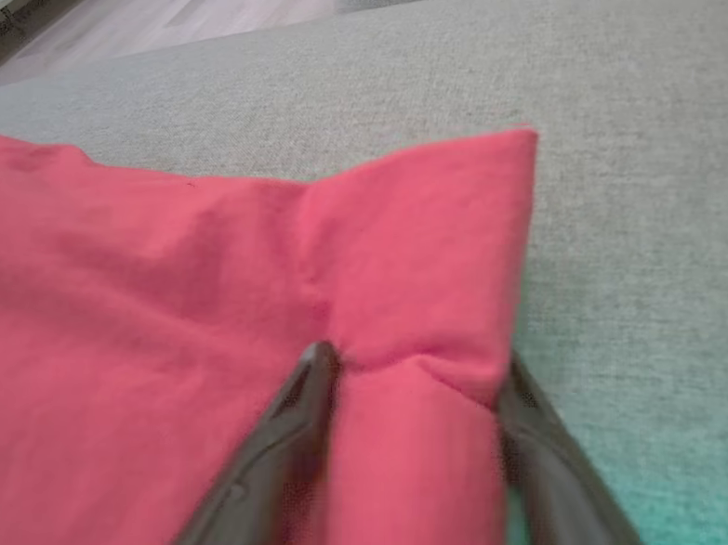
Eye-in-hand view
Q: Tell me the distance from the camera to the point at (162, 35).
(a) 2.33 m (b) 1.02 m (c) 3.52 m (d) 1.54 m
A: d
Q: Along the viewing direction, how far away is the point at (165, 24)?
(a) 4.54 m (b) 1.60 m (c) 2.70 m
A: b
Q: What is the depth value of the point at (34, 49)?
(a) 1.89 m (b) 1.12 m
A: a
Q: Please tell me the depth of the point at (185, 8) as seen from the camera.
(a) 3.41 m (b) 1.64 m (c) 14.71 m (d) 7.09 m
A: b
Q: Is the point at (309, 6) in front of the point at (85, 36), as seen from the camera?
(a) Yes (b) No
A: a
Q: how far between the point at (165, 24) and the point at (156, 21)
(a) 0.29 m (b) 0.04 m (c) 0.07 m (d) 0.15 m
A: c
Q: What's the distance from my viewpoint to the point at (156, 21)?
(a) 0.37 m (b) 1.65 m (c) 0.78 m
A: b
